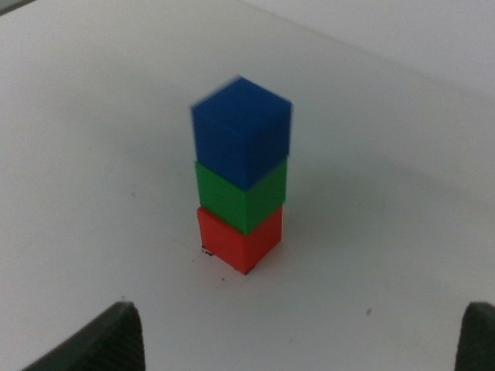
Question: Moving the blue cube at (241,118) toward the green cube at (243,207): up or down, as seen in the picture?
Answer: down

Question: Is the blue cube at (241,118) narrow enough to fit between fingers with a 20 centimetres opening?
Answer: yes

